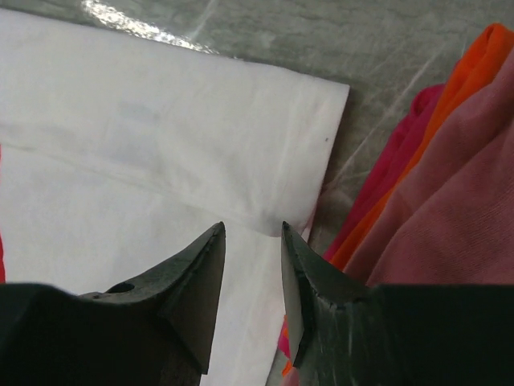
Euclidean distance to the white cloth at (138, 142) from fingertips (centimeters): 9.9
